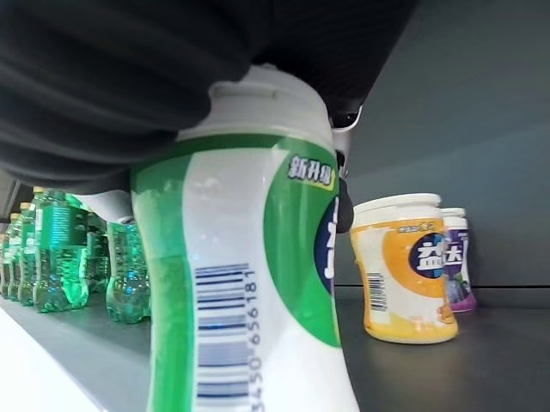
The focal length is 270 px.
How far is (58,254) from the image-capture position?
0.365 m

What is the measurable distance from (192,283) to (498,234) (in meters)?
0.325

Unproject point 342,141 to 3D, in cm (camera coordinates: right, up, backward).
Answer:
(2.9, 2.8, -9.7)

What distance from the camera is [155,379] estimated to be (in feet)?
0.217

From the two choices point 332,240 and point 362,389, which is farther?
point 362,389

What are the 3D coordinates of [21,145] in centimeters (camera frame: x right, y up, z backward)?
(-4.9, 1.5, -5.5)

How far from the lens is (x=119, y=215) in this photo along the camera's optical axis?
3.73 inches

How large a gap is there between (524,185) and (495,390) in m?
0.225

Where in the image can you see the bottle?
(250,284)

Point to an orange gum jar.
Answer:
(404, 270)

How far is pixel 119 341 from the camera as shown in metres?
0.210

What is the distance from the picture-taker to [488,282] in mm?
272

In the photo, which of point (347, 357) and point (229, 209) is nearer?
point (229, 209)

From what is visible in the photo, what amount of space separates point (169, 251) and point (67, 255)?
0.387m

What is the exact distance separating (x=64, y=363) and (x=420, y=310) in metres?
0.237

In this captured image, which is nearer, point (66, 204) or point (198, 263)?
point (198, 263)

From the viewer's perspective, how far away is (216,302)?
0.060 meters

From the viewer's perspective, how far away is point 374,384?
13.4 centimetres

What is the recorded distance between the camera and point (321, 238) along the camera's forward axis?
70 millimetres
